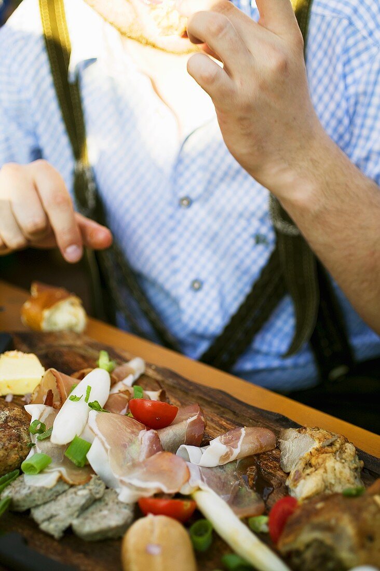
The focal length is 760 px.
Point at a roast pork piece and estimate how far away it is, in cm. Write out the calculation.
Position in the image: (317, 462)
Endpoints: (279, 447), (360, 477)
Apparent size = sqrt((360 - 279)^2 + (477 - 447)^2) = 86 px
Real size ≈ 5.3 cm
Distance = focal length * real size / apparent size = 760 * 5.3 / 86 = 46.8 cm
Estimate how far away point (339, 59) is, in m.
0.64
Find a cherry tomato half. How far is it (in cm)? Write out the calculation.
Position in the image: (168, 507)
Endpoints: (138, 504), (193, 510)
Apparent size = sqrt((193 - 138)^2 + (510 - 504)^2) = 55 px
Real size ≈ 3.2 cm
Distance = focal length * real size / apparent size = 760 * 3.2 / 55 = 44.2 cm
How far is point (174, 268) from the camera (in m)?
0.73
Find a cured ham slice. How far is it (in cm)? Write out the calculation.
Position in the image: (230, 446)
Endpoints: (183, 458), (275, 436)
Apparent size = sqrt((275 - 183)^2 + (458 - 436)^2) = 95 px
Real size ≈ 6.0 cm
Distance = focal length * real size / apparent size = 760 * 6.0 / 95 = 48.0 cm
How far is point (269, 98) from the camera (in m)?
0.50
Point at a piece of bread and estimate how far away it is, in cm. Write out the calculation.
Position in the image: (53, 309)
Endpoints: (24, 302), (85, 318)
Apparent size = sqrt((85 - 24)^2 + (318 - 302)^2) = 63 px
Real size ≈ 5.8 cm
Distance = focal length * real size / apparent size = 760 * 5.8 / 63 = 70.0 cm
